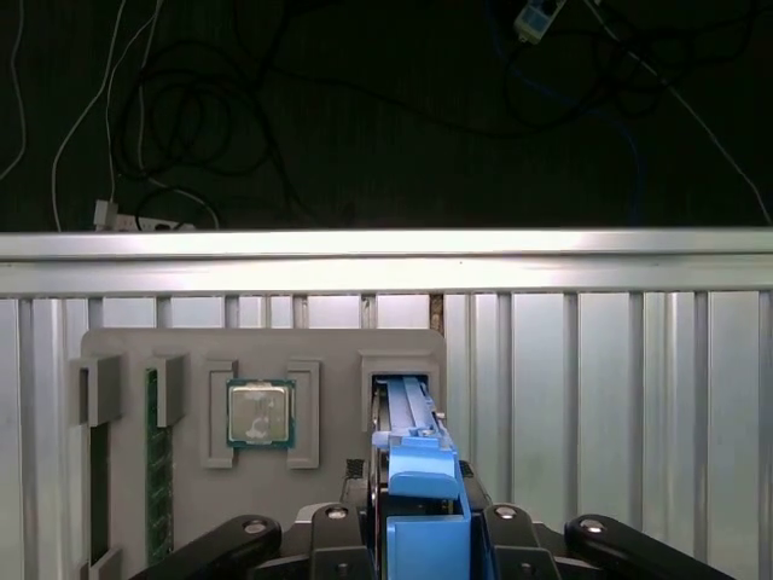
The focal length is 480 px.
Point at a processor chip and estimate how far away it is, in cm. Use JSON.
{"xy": [261, 422], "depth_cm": 25.8}
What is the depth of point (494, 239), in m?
0.280
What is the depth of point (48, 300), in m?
0.275
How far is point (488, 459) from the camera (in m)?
0.282
